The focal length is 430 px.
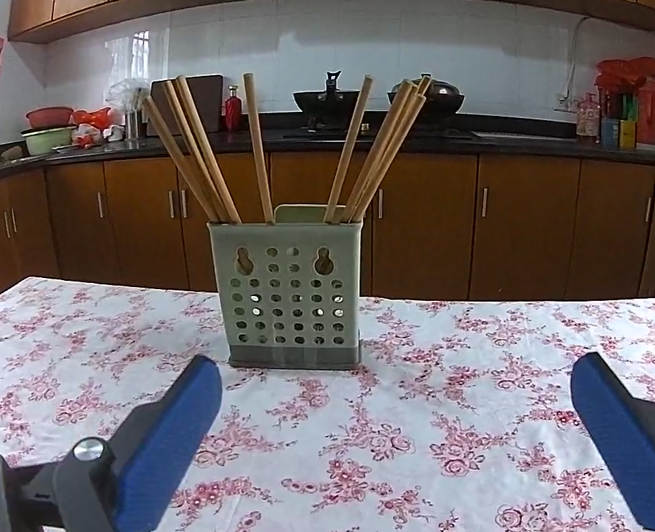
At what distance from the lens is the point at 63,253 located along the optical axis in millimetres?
1742

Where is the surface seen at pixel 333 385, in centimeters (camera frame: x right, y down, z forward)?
(0.3, 10.6, 36.7)

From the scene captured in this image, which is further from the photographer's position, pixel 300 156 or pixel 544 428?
pixel 300 156

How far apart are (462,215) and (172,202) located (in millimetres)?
1106

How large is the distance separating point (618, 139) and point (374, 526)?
2053 millimetres

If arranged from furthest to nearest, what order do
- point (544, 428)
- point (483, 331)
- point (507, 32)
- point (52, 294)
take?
point (507, 32) > point (52, 294) > point (483, 331) > point (544, 428)

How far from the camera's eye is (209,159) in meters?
0.316

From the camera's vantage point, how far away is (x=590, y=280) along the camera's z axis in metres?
1.490

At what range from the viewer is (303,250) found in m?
0.349

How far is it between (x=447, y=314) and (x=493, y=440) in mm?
217

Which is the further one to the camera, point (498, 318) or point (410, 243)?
point (410, 243)

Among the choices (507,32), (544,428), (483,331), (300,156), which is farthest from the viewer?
(507,32)

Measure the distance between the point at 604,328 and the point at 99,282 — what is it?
6.328 feet

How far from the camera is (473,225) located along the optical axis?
1478mm

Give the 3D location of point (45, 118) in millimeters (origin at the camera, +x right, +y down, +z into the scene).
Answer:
(-1533, -731, 1788)

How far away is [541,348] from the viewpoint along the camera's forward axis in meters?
0.399

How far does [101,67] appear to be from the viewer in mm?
1993

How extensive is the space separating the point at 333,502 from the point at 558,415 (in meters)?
0.196

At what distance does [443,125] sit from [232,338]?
1529 millimetres

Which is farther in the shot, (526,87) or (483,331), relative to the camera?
(526,87)

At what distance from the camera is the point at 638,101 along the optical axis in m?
1.421

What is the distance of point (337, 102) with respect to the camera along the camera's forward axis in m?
1.539

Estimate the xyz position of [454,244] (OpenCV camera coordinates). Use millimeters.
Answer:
(466, -78, 1513)
